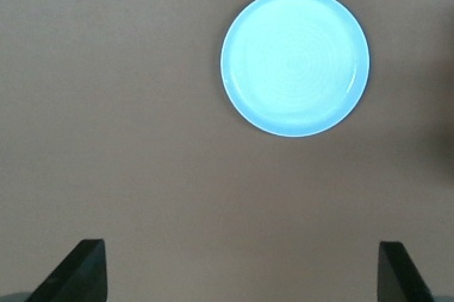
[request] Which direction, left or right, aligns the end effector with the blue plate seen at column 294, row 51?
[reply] Right, as far as I can tell.
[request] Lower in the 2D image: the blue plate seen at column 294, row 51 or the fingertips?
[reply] The fingertips are lower in the 2D image.
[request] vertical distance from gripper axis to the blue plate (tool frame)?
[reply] Just 3.0 inches up.
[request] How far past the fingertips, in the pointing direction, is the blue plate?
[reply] About 17.1 inches along the axis.
